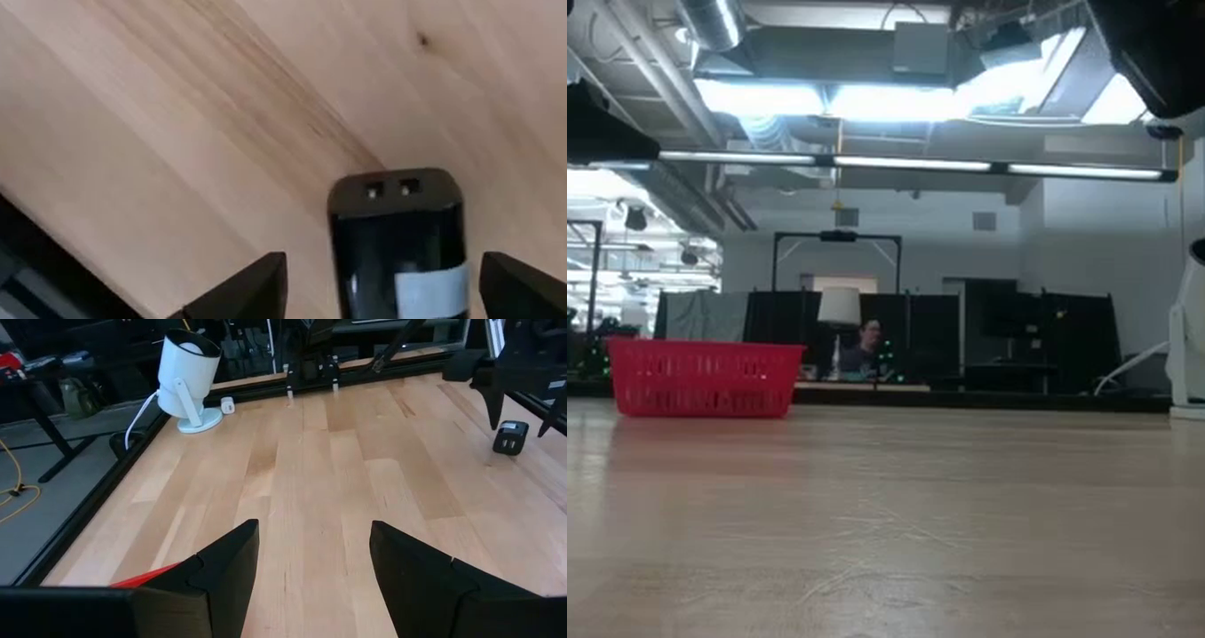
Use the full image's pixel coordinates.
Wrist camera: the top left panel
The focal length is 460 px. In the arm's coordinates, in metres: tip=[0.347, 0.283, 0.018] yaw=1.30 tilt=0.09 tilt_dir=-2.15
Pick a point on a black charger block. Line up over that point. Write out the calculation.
Black charger block: pixel (399, 278)
Going straight down, the gripper lands at: (392, 271)
Offset right in the image ≈ 0.002 m
Offset up in the image ≈ 0.001 m
Image right, in the arm's axes = (cos(yaw), sin(yaw)) = (cos(1.30), sin(1.30)) = (0.267, 0.964)
Image up, in the arm's axes = (-sin(yaw), cos(yaw)) = (-0.964, 0.267)
Move = offset right × image right + offset up × image up = 0.002 × (0.267, 0.964) + 0.001 × (-0.964, 0.267) = (0.000, 0.002) m
New position = tip + move = (0.347, 0.283) + (0.000, 0.002) = (0.347, 0.285) m
Distance to move = √(0.000² + 0.002²) = 0.002 m
Already lined up (within 0.02 m)? 0.002 < 0.02, so yes
